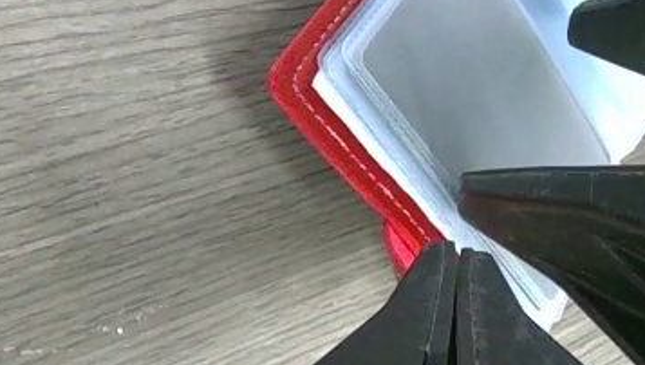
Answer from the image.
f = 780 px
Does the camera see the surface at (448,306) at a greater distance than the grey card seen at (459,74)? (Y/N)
N

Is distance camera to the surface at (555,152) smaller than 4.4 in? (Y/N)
N

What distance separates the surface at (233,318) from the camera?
7.5 in

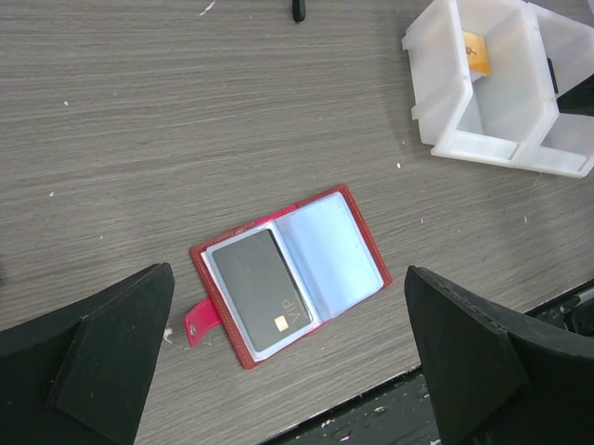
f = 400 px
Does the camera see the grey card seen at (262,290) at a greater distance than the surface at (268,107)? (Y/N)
N

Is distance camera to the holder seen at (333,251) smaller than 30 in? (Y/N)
Y

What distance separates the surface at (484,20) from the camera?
18.0 in

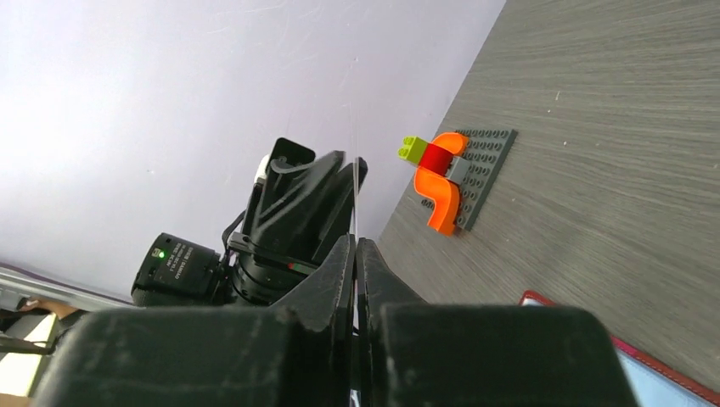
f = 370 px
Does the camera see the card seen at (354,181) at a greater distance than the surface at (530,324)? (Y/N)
Y

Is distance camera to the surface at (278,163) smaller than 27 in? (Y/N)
Y

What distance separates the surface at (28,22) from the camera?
20.8 in

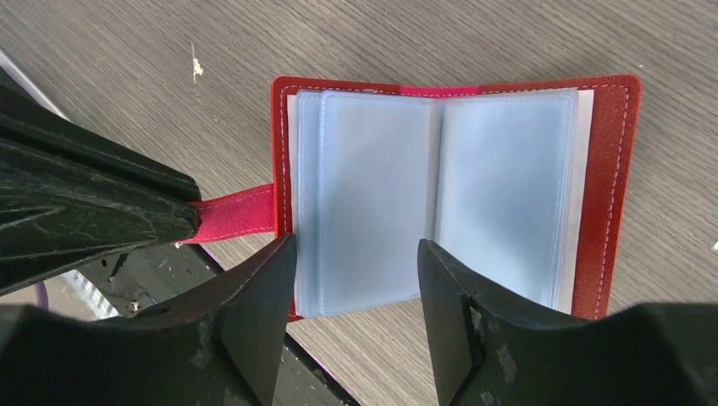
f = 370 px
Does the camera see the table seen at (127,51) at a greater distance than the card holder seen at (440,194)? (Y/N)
Y

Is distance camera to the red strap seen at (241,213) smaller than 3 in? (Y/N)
N

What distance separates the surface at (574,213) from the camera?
5.2 in

